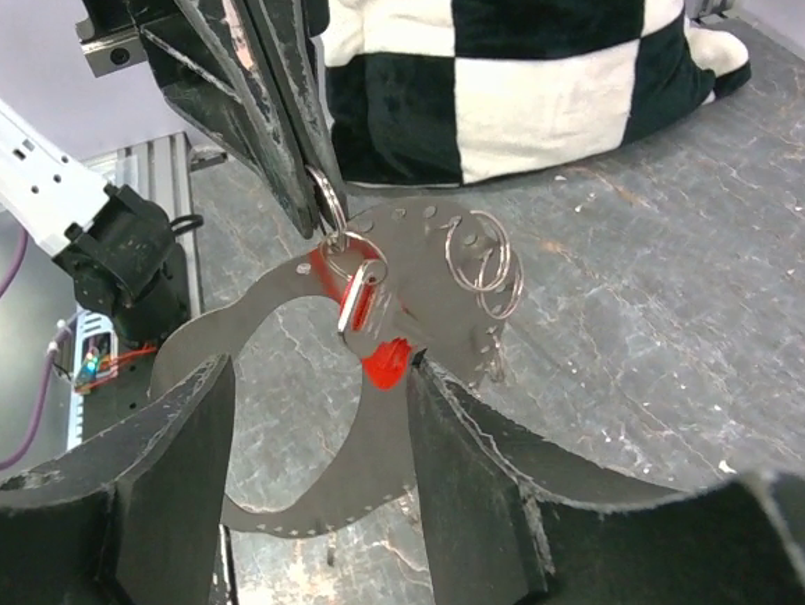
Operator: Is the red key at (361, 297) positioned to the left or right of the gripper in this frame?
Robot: right
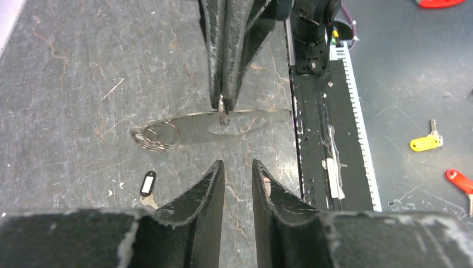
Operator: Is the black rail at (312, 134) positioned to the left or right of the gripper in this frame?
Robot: right
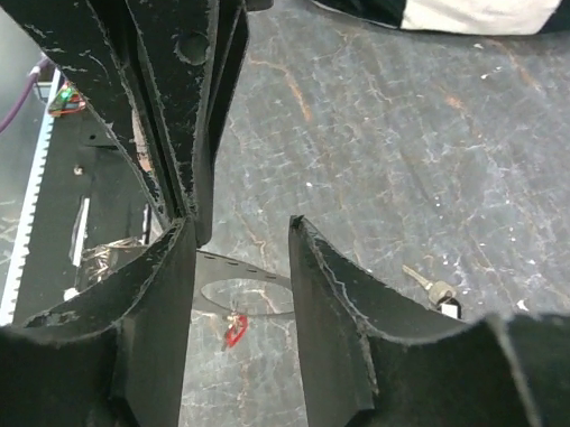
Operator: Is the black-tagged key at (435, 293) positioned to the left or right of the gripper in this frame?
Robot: right
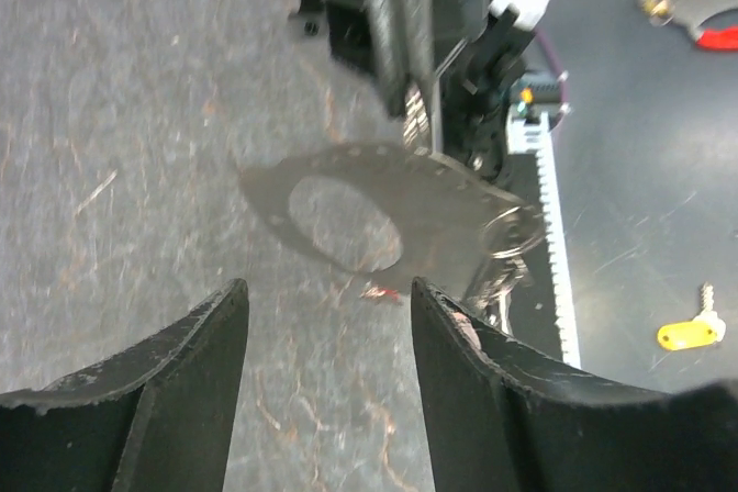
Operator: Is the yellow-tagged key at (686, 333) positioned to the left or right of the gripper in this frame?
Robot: right
